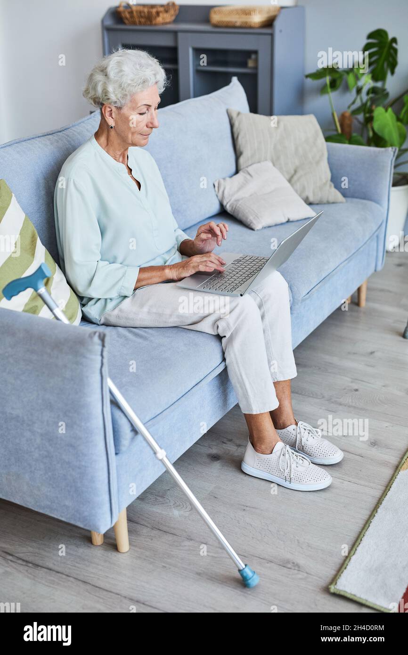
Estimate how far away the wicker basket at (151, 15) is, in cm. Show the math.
Opposite edges: (116, 13), (178, 11)
Physical size ≈ 36.6 cm
Size in the image = sqrt((178 - 116)^2 + (13 - 11)^2) = 62 px
Focal length ≈ 690 px
Depth = focal length * physical size / size in the image = 690 * 36.6 / 62 = 407.3 cm
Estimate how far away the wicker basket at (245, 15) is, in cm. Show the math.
Opposite edges: (209, 17), (276, 17)
Physical size ≈ 36.5 cm
Size in the image = 276 - 209 = 67 px
Depth = focal length * physical size / size in the image = 690 * 36.5 / 67 = 375.9 cm
